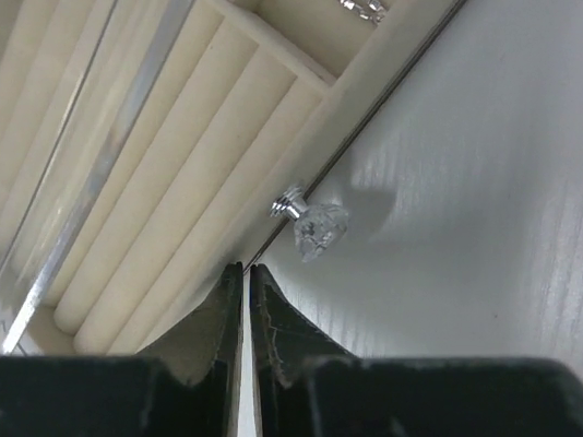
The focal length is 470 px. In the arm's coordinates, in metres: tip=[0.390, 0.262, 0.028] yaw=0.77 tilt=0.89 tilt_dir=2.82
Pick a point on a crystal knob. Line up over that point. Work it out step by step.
Crystal knob: at (319, 229)
Going straight down, the gripper lands at: (265, 264)
Offset right in the image ≈ 0.025 m
Offset up in the image ≈ 0.015 m
Image right, in the arm's axes = (cos(yaw), sin(yaw)) = (cos(0.77), sin(0.77)) = (0.718, 0.696)
Image up, in the arm's axes = (-sin(yaw), cos(yaw)) = (-0.696, 0.718)
Move = offset right × image right + offset up × image up = 0.025 × (0.718, 0.696) + 0.015 × (-0.696, 0.718) = (0.008, 0.028) m
Goal = tip + move = (0.390, 0.262) + (0.008, 0.028) = (0.398, 0.290) m
Length of the move = √(0.008² + 0.028²) = 0.029 m
Lined up to begin with (within 0.02 m)? 0.029 ≥ 0.02, so no
